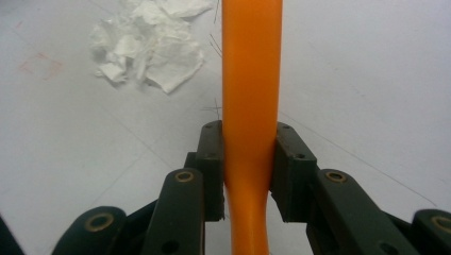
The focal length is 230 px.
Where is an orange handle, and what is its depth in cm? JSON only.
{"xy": [251, 16], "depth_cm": 7.9}
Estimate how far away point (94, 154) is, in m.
0.191
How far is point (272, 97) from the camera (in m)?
0.085
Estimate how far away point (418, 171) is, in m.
0.163
